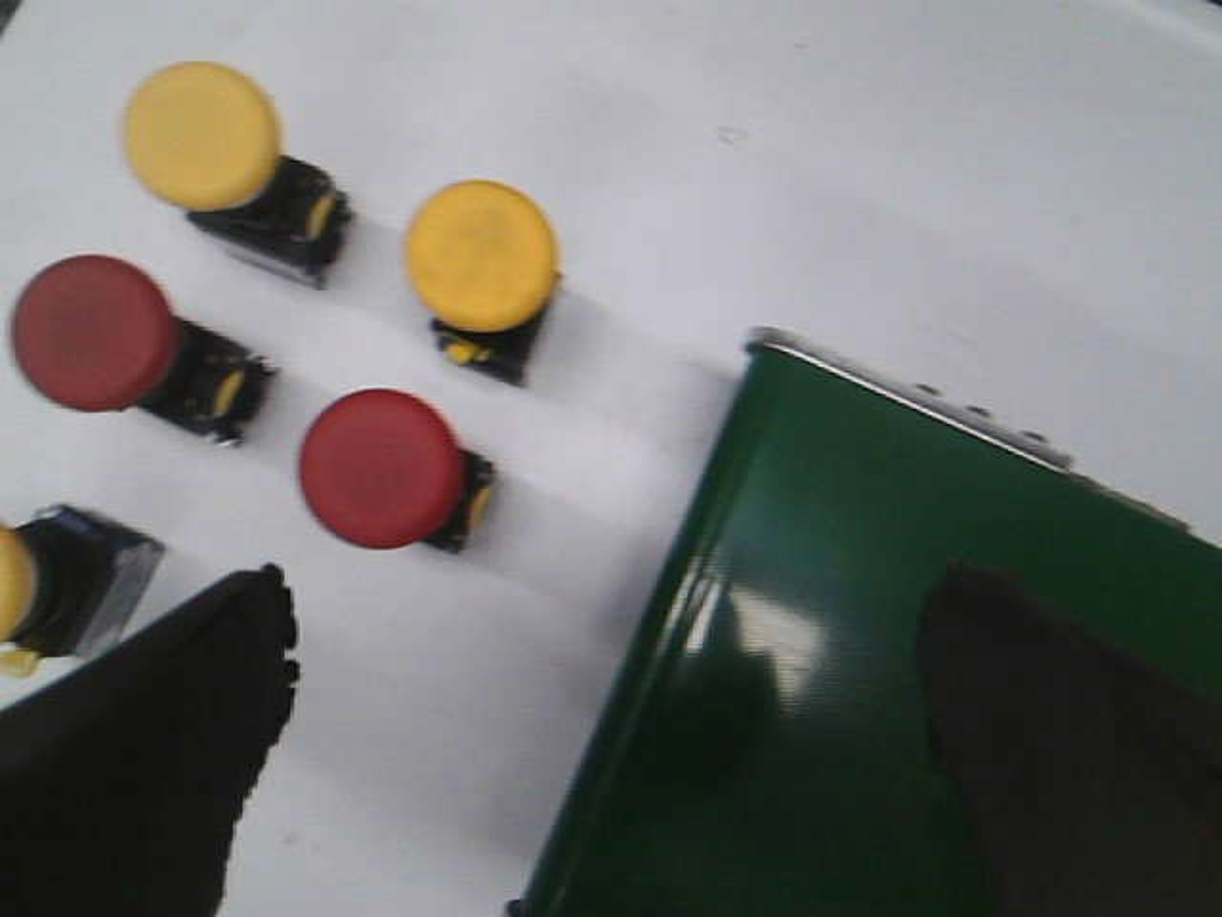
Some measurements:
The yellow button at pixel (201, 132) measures 3.6 centimetres across.
